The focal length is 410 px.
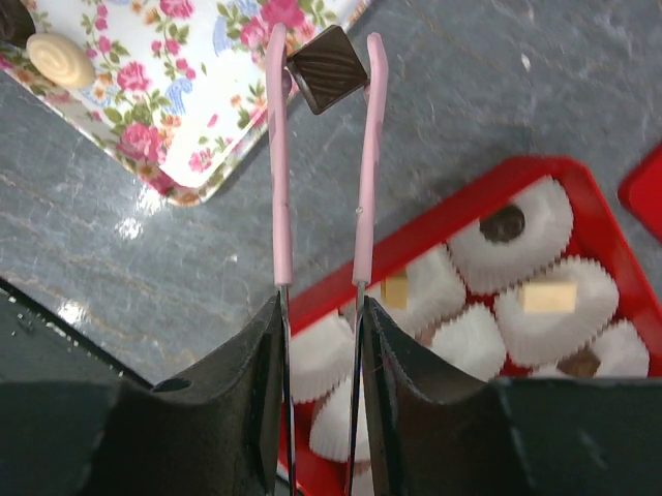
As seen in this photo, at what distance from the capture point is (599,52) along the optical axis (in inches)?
10.07

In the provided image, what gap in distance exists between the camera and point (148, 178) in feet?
0.854

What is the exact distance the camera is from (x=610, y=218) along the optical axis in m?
0.223

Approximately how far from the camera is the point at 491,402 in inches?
1.32

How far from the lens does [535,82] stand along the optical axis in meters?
0.260

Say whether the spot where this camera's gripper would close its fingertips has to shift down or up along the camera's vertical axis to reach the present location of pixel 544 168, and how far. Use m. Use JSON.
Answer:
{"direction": "up", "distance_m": 0.064}

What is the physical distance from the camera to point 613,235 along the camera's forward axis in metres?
0.231

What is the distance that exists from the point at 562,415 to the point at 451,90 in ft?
0.868

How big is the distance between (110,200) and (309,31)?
0.176 meters

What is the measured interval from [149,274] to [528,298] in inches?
10.62

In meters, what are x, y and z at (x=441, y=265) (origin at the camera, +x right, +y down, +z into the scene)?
(0.078, 0.011, 0.280)

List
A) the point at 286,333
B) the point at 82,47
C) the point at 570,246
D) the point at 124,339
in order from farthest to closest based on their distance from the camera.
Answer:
1. the point at 124,339
2. the point at 570,246
3. the point at 82,47
4. the point at 286,333

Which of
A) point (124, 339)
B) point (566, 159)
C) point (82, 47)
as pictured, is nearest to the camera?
point (566, 159)

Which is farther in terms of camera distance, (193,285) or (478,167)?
(193,285)

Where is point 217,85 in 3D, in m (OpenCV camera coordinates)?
(-0.071, -0.105, 0.257)

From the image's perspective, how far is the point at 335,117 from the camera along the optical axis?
26.6 centimetres

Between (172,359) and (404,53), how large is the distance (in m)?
0.274

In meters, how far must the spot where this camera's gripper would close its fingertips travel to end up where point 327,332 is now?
0.153

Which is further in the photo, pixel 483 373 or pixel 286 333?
pixel 483 373

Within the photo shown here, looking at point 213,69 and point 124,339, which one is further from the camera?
point 124,339

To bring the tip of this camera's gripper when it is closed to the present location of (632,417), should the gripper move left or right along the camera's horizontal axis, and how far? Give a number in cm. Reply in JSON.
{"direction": "right", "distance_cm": 2.6}

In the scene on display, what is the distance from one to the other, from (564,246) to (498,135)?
8.6 cm

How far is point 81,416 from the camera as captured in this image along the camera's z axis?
3.2 cm

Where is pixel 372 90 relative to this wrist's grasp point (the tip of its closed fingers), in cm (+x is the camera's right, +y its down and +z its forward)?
(1.8, -7.9, 0.0)

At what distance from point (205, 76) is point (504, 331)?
268 mm

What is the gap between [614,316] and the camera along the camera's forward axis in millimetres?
287

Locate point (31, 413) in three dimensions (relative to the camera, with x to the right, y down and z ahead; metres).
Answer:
(-0.024, 0.013, 0.032)
